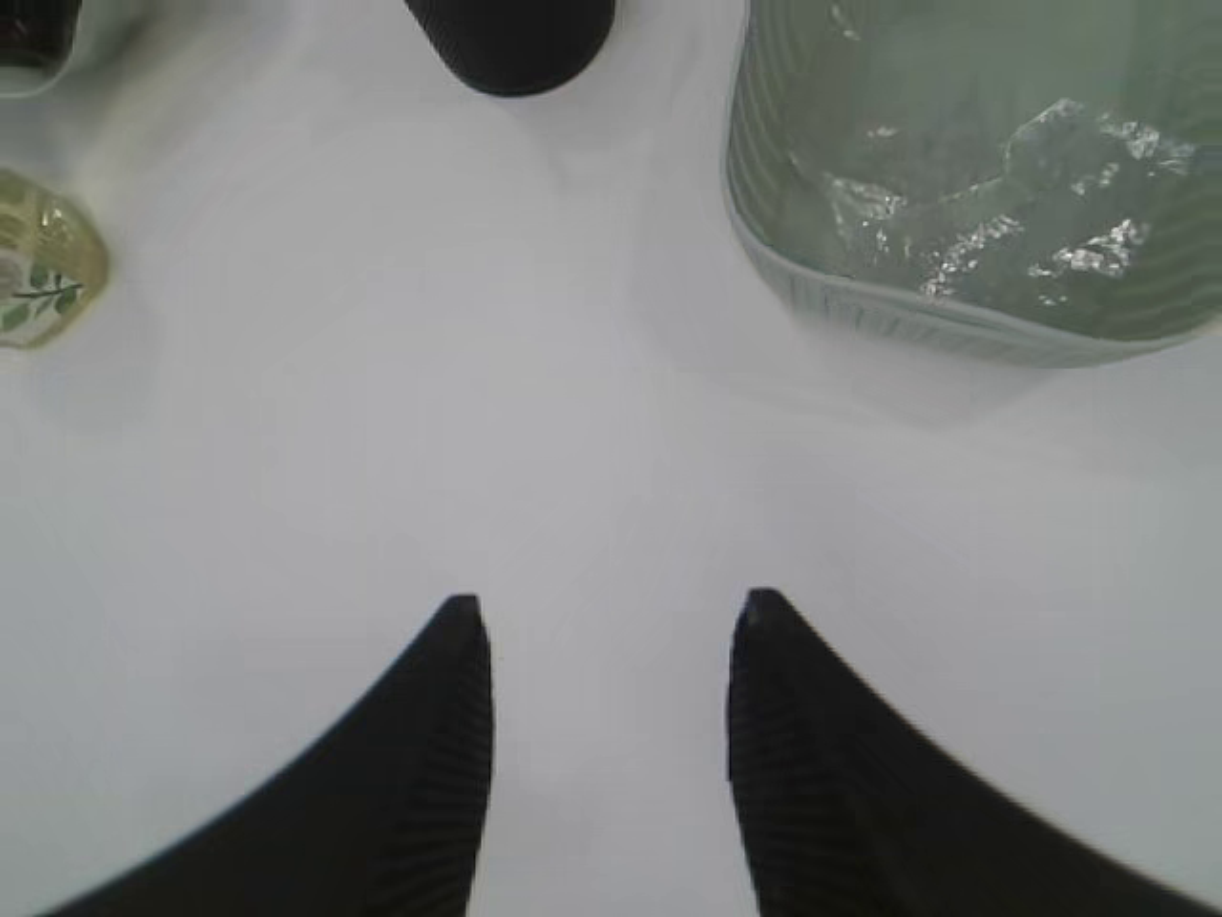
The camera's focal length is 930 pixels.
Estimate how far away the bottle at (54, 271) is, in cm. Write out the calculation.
Physical size ≈ 6.0 cm
Edge pixels: (54, 191), (54, 337)
Size in the image = 337 - 191 = 146 px
Depth = focal length * physical size / size in the image = 930 * 6.0 / 146 = 38.2 cm
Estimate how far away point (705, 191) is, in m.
0.36
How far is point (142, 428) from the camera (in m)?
0.39
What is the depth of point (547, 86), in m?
0.37
